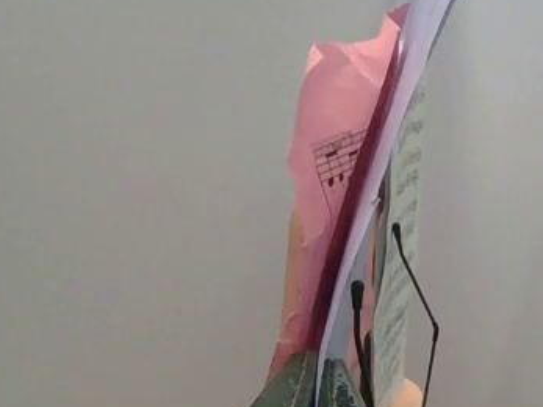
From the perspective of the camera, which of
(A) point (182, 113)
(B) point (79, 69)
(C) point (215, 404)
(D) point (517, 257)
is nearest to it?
(B) point (79, 69)

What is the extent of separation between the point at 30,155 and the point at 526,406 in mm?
640

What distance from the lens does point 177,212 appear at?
795mm

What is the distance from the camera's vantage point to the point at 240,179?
829mm

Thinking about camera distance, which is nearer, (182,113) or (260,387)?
(182,113)

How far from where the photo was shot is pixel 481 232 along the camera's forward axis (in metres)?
0.862

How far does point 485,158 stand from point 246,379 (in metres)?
0.434

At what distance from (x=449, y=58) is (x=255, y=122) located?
11.38 inches

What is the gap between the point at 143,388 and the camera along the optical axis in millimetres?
829

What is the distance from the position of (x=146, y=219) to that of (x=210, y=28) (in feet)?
0.723

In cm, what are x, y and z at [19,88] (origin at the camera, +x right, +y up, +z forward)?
(-23.3, 10.6, 67.2)

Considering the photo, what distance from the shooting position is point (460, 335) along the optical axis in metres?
0.885

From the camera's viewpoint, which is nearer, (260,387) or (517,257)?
(517,257)

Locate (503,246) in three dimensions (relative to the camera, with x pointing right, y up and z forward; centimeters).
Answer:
(29.6, -5.4, 83.3)

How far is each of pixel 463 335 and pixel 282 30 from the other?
457 mm

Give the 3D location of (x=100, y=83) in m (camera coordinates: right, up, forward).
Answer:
(-0.168, 0.118, 0.712)

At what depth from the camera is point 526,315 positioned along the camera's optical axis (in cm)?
80.6

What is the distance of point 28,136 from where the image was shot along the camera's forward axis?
69.1 cm

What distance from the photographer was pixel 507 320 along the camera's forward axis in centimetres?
82.6

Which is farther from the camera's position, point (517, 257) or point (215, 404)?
point (215, 404)

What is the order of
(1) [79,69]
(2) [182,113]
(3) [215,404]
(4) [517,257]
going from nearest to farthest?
(1) [79,69]
(2) [182,113]
(4) [517,257]
(3) [215,404]

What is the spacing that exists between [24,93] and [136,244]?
0.199 meters

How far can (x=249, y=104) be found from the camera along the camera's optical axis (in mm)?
811
